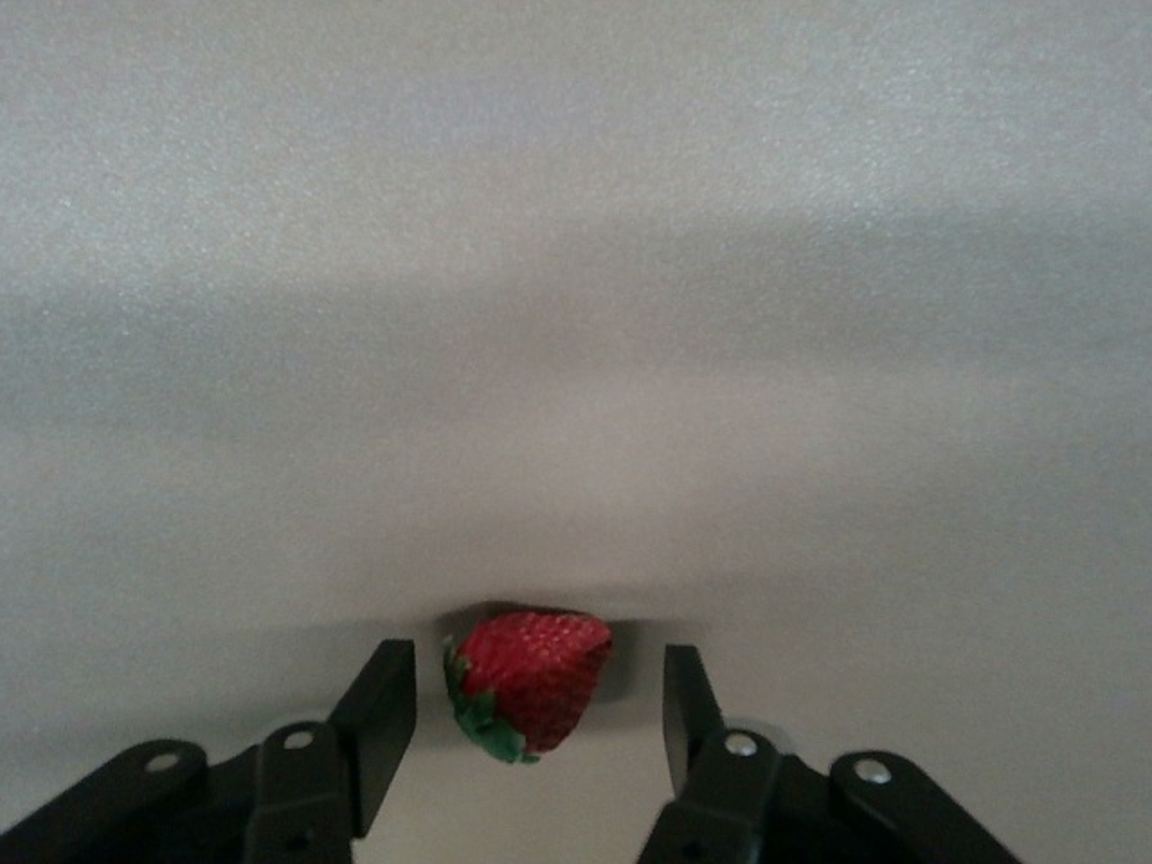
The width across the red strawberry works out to 0.031 meters.
